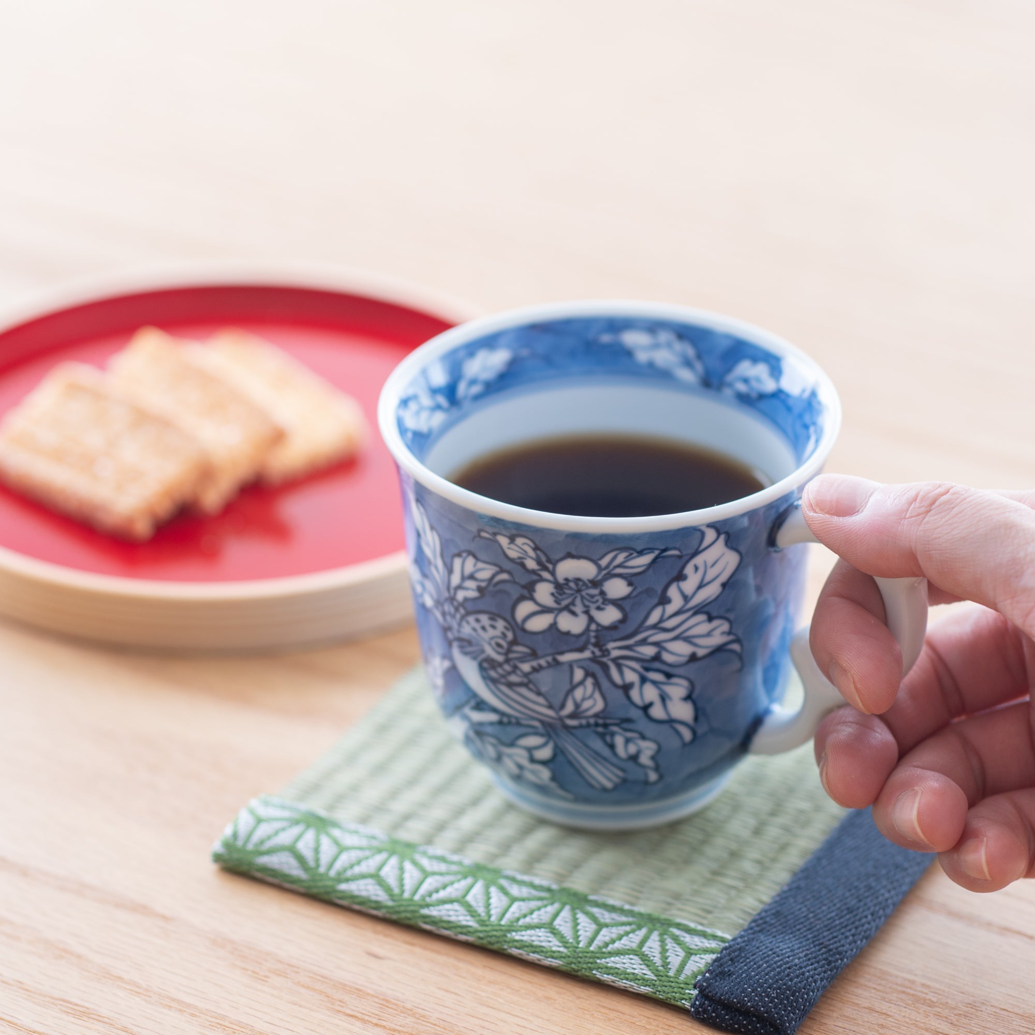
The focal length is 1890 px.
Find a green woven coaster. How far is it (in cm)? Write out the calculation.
Pixel: (523, 861)
Edges: (234, 819), (782, 882)
Apparent size = sqrt((782 - 234)^2 + (882 - 819)^2) = 552 px
Actual size: about 10.4 cm
Distance = focal length * actual size / apparent size = 1890 * 10.4 / 552 = 35.6 cm
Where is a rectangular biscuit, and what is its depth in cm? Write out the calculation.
Pixel: (197, 410)
Edges: (133, 335), (255, 476)
Apparent size = sqrt((255 - 133)^2 + (476 - 335)^2) = 186 px
Actual size: about 4.8 cm
Distance = focal length * actual size / apparent size = 1890 * 4.8 / 186 = 48.8 cm
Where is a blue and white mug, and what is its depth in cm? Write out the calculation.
Pixel: (615, 596)
Edges: (577, 302), (660, 819)
Apparent size = sqrt((660 - 577)^2 + (819 - 302)^2) = 524 px
Actual size: about 9.5 cm
Distance = focal length * actual size / apparent size = 1890 * 9.5 / 524 = 34.3 cm
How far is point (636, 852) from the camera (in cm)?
36.0
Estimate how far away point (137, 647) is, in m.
0.420
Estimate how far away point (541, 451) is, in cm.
38.3
